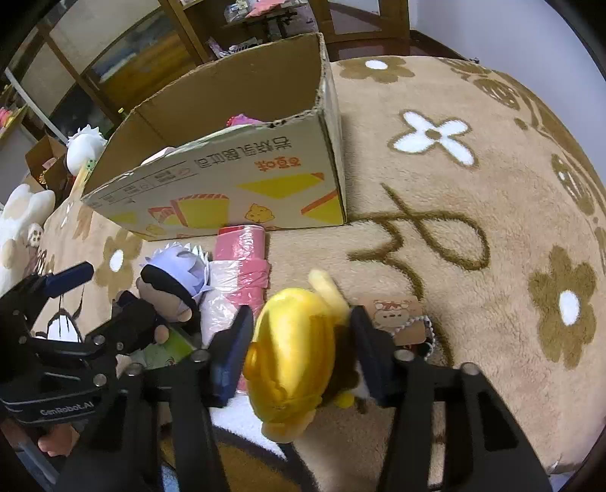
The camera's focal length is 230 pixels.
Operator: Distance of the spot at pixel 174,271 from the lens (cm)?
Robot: 16.1
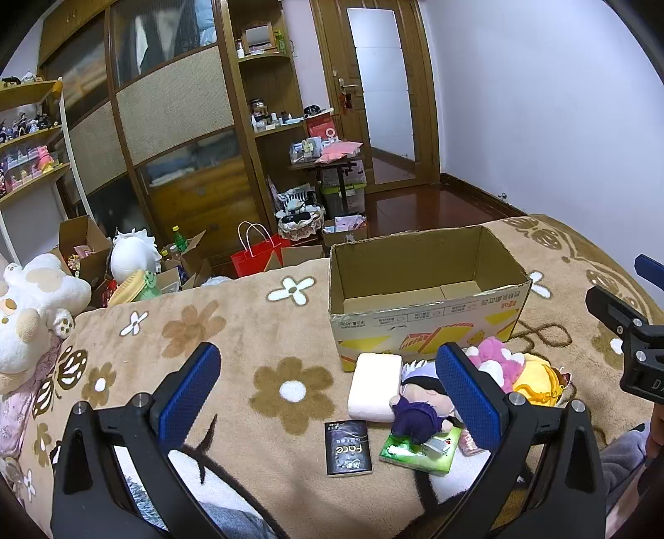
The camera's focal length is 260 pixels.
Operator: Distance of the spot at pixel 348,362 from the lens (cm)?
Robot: 30.1
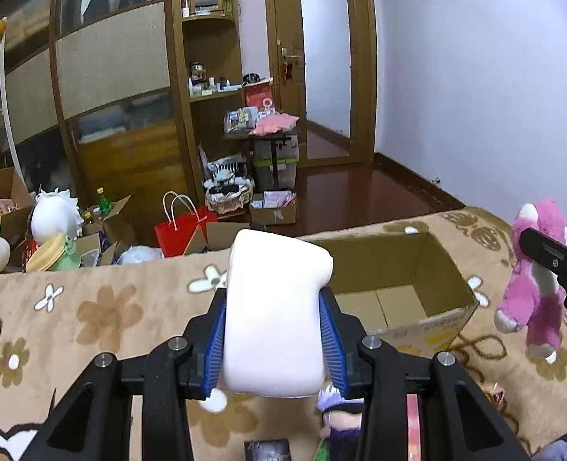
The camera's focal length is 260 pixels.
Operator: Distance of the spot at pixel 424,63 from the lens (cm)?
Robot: 127.7
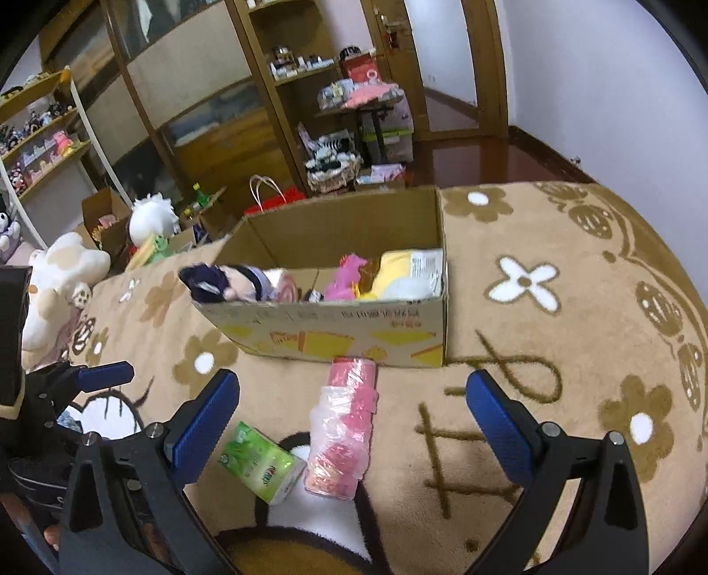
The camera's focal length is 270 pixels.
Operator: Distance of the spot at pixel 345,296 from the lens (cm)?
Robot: 28.1
